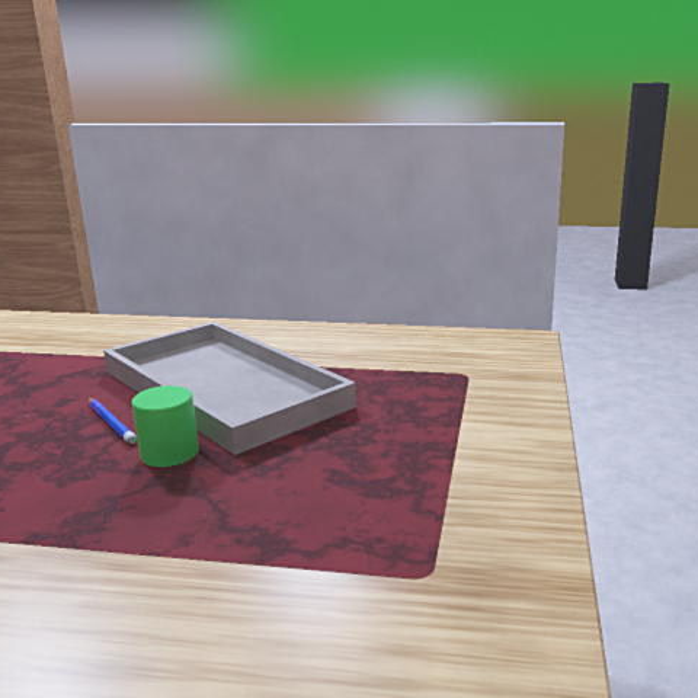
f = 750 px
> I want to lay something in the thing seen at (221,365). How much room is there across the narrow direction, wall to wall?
108 millimeters
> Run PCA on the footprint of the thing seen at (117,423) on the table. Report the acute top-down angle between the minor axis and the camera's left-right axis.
35°
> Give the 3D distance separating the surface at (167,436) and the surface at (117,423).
85 millimeters
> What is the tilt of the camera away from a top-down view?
69°
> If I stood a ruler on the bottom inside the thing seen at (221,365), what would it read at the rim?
17 millimeters
